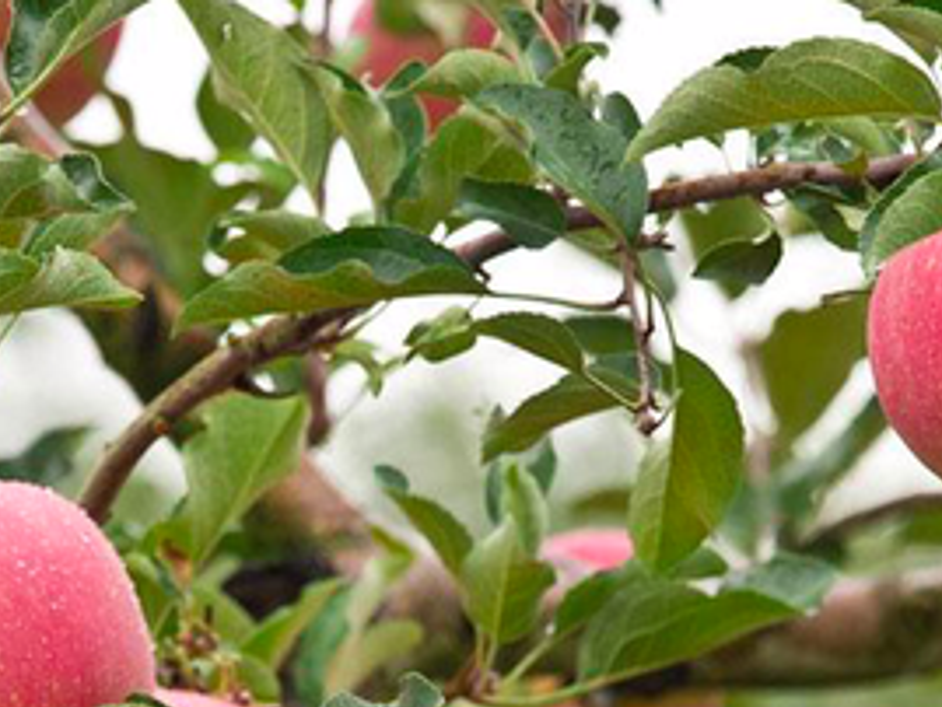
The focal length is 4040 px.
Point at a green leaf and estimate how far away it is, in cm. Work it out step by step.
Pixel: (793, 92)
Opposite edges: (639, 134), (926, 75)
Span in the image = √((926 − 639)² + (134 − 75)²) = 293 px
True span ≈ 6.4 cm
Distance = focal length × true span / span in the image = 4040 × 6.4 / 293 = 88.2 cm
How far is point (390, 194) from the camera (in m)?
0.968
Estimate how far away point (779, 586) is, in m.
1.081
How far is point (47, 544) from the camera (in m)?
0.916
